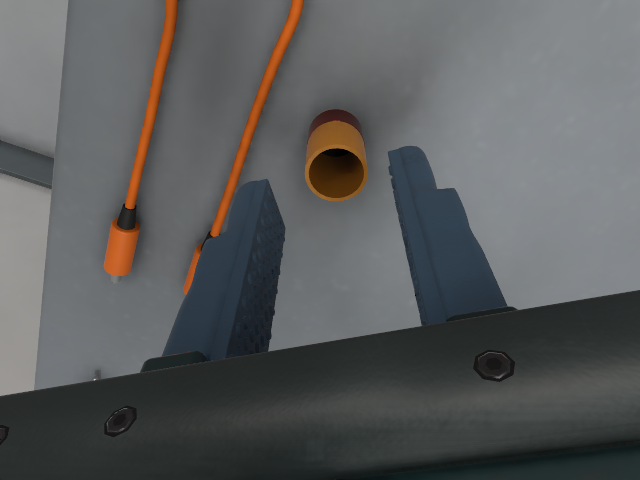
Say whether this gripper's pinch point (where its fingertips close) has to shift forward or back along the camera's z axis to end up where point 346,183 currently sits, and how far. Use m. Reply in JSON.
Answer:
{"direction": "forward", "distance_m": 0.023}

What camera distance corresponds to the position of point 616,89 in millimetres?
178

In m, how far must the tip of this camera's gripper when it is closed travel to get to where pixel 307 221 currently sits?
0.063

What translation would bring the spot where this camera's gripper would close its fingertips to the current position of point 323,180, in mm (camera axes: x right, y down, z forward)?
(-3, -7, 24)

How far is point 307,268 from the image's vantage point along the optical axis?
22.9cm

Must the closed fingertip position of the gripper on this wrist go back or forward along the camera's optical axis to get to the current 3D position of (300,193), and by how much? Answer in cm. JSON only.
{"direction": "forward", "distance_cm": 5.4}

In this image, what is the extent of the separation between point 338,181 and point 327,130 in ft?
0.066

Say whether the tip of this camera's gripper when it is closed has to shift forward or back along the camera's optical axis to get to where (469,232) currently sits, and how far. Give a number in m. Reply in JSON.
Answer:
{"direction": "back", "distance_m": 0.051}

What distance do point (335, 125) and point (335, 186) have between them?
0.022 m

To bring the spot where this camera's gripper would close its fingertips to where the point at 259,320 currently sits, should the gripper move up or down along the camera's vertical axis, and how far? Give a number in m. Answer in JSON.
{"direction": "down", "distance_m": 0.035}

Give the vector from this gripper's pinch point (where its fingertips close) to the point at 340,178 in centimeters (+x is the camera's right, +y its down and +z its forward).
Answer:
(0.3, -0.8, 2.8)

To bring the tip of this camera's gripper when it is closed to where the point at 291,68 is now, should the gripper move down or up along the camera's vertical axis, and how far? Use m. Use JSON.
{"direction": "up", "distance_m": 0.048}

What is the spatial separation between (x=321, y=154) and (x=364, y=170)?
0.037m

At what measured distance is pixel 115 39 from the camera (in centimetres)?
17.1

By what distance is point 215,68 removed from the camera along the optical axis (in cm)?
17.6

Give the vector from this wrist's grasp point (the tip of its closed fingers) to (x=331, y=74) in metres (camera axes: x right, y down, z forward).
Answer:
(0.000, -0.046, 0.025)

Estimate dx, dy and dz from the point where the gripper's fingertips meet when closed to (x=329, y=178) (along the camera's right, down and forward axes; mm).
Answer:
(-1, -8, 28)

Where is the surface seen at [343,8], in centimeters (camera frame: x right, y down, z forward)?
(0.8, -8.0, 16.4)

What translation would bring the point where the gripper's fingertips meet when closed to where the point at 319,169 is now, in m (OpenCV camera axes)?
(-0.005, -0.011, 0.029)

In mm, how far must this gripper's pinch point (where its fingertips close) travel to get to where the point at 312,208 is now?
59
